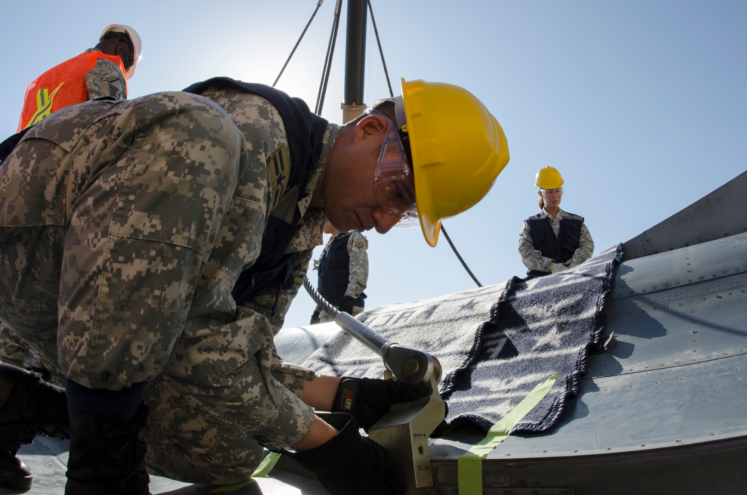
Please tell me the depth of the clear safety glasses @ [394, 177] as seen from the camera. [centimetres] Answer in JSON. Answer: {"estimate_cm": 117.9}
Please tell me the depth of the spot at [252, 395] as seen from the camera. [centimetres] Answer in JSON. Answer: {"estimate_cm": 98.9}
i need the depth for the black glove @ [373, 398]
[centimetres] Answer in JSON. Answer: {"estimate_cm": 127.3}
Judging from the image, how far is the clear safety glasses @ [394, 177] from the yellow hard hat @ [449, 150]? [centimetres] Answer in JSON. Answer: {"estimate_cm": 10.8}
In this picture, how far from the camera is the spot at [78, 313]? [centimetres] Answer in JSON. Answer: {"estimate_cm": 86.7}
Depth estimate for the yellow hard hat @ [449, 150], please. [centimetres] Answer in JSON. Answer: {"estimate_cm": 120.1}
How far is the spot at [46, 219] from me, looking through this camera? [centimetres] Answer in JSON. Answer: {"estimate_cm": 94.1}
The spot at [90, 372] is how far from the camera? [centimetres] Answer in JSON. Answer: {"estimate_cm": 87.4}
